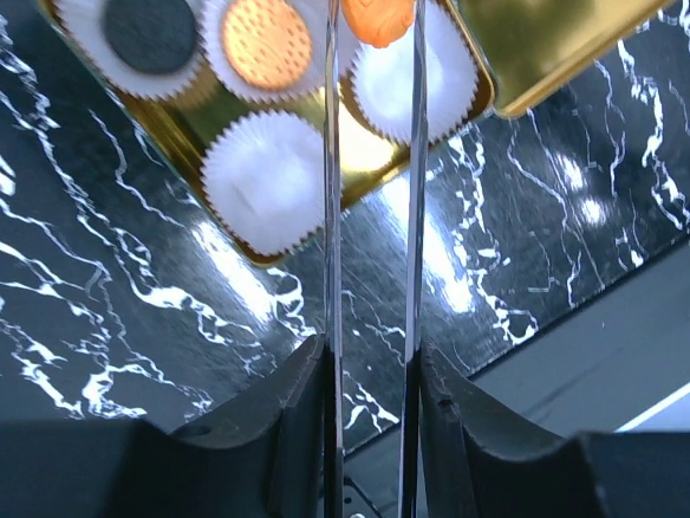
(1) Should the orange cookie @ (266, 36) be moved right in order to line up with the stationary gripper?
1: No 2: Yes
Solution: 2
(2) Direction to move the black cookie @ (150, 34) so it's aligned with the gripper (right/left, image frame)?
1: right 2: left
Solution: 1
